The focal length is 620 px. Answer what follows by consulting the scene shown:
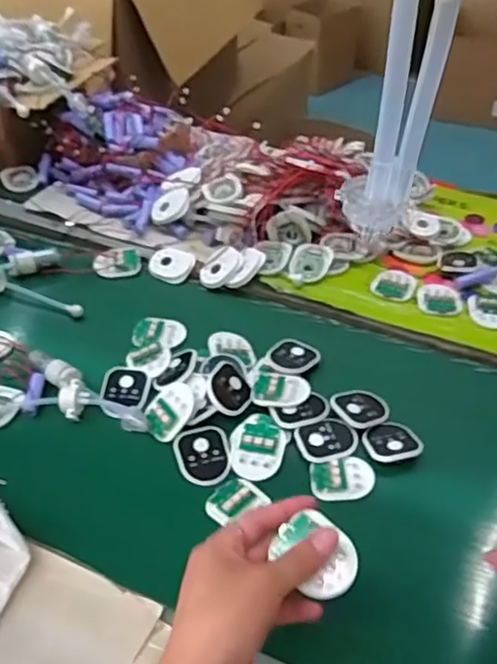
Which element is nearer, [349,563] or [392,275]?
[349,563]

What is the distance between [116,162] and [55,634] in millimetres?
692

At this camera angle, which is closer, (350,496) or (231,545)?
(231,545)

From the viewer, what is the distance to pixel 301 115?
2558 mm

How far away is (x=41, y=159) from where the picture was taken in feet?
3.337

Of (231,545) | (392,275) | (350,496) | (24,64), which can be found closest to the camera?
(231,545)

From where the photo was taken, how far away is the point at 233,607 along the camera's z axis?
1.110 ft

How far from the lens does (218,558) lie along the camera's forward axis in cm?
36.4

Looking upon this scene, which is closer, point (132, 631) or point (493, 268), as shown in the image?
point (132, 631)

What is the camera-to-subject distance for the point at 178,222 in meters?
0.887

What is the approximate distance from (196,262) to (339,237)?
0.188m

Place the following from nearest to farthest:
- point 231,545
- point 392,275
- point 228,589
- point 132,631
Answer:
1. point 228,589
2. point 231,545
3. point 132,631
4. point 392,275

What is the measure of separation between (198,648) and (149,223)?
0.663 m

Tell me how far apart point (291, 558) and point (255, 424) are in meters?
0.239

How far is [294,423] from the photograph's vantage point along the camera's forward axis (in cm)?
60.8

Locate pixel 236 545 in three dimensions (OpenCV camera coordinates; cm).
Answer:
(-0.8, 14.0, 38.9)

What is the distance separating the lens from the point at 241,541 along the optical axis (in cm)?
39.3

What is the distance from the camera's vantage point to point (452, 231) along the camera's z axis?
0.863m

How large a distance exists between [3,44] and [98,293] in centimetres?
45.6

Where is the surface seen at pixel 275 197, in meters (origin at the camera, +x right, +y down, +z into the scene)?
(0.035, -0.165, 0.832)

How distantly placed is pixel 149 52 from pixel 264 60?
118.5cm

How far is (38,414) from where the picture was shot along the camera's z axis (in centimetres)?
64.4

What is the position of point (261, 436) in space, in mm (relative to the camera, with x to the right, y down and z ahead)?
(12, 102, 588)
